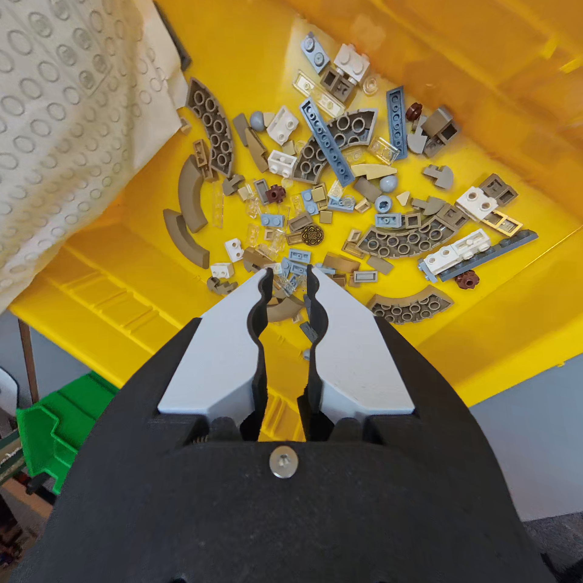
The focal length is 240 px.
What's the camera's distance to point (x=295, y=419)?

around 17.9 cm

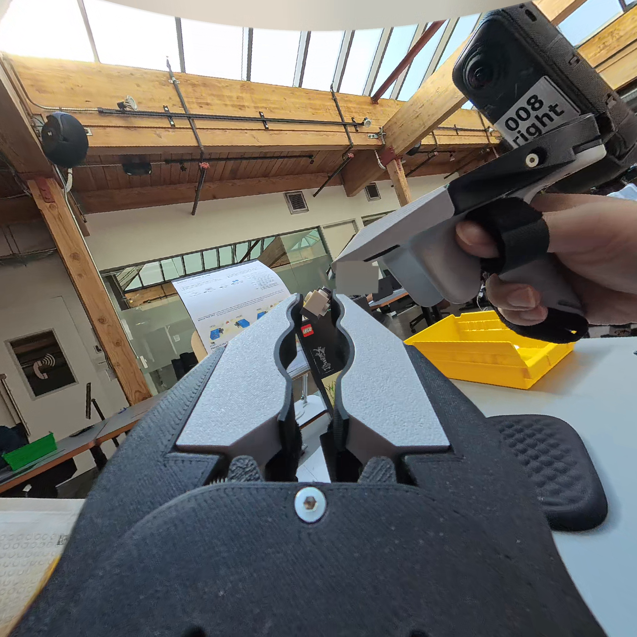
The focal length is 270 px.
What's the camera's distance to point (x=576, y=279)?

around 15.7 cm

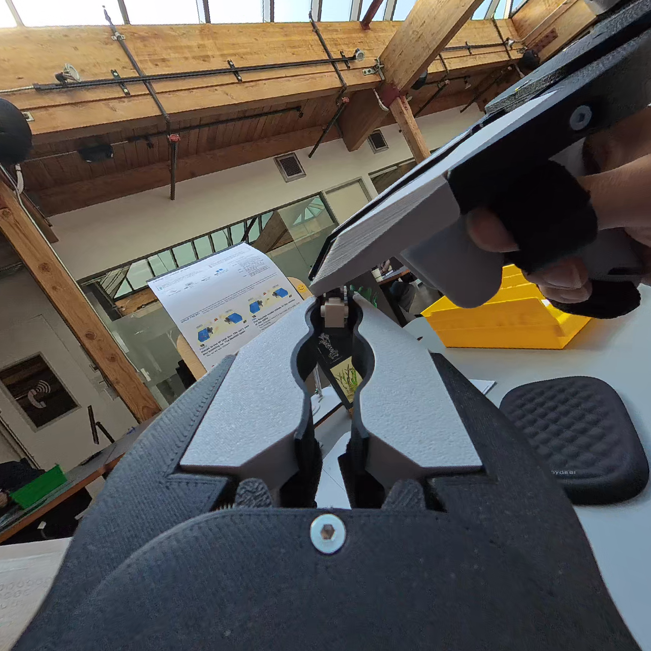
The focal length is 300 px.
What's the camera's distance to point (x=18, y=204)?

around 241.0 cm

